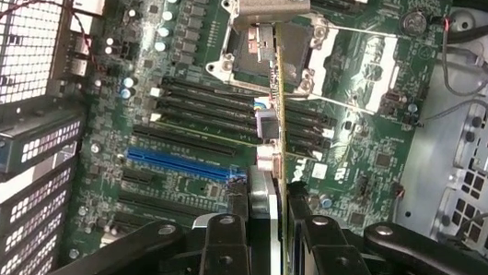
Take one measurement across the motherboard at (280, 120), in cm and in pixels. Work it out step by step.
Real size ≈ 29.8 cm
Edges: (75, 77), (409, 147)
Apparent size = √((409 - 75)² + (147 - 77)²) = 341 px
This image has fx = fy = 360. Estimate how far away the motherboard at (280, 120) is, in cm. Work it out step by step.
Depth = focal length × real size / apparent size = 360 × 29.8 / 341 = 31.5 cm
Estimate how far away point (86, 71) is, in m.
0.297
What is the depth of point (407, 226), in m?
0.345
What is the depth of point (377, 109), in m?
0.271
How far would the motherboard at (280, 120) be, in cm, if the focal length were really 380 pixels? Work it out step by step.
Depth = focal length × real size / apparent size = 380 × 29.8 / 341 = 33.2 cm
